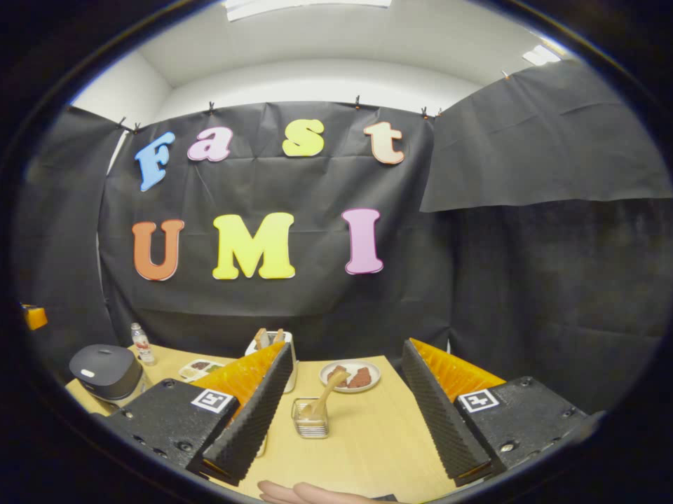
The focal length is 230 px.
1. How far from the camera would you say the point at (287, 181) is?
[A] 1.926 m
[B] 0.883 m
B
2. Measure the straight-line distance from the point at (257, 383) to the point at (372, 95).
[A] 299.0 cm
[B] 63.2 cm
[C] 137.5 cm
C
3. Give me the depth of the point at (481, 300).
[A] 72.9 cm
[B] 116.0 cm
A
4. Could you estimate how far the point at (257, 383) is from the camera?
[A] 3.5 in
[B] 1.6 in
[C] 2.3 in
A
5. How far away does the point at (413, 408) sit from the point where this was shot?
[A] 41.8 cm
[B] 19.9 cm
A
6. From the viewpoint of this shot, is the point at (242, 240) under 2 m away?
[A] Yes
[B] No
A
